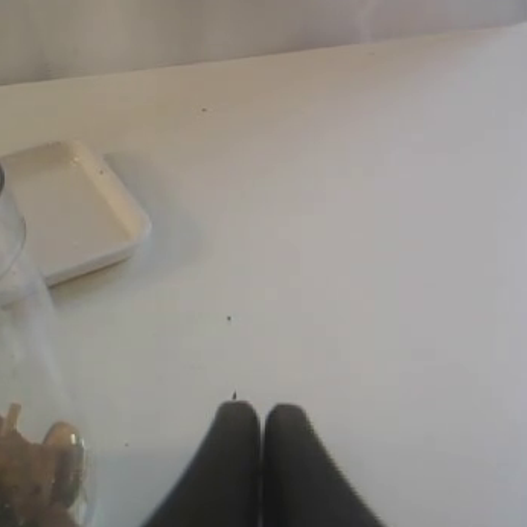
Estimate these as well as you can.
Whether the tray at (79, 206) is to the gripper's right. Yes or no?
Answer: no
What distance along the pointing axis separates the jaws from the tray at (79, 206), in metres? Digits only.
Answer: 0.412
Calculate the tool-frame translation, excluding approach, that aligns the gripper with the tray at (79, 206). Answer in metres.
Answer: 0.117 left, then 0.063 down
